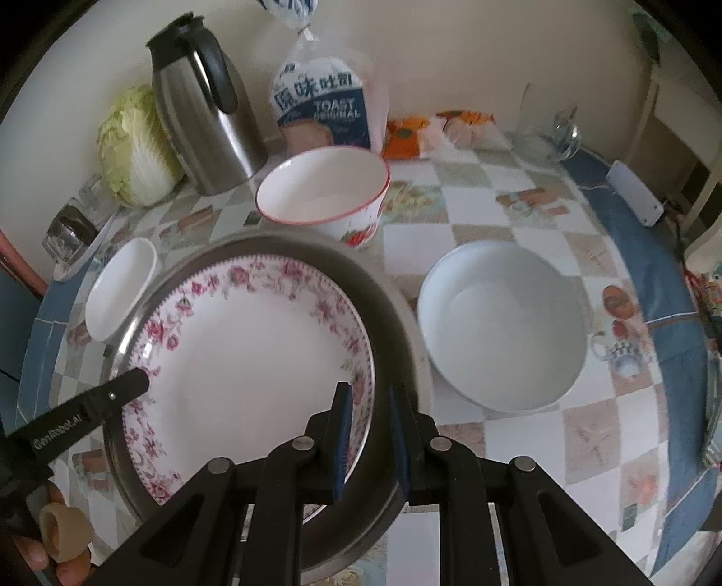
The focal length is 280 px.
**Question:** Tell me how far into the scene the surface at (458,106) sits, measured from the camera. Use millimetres.
**Answer:** 345 millimetres

**Question:** Camera distance of the surface at (295,342)? Use millimetres.
**Answer:** 176 millimetres

**Question:** Say the depth of the surface at (265,398). Use millimetres.
**Answer:** 164 millimetres

**Question:** the depth at the surface at (356,299)? Use millimetres.
**Answer:** 157 millimetres

